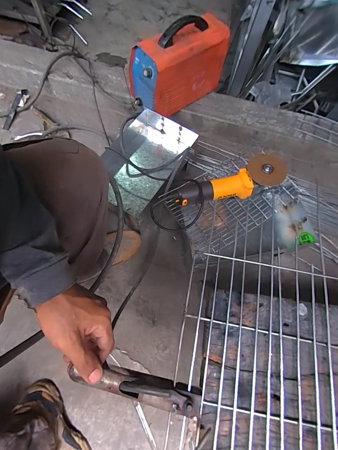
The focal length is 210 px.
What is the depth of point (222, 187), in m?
0.530
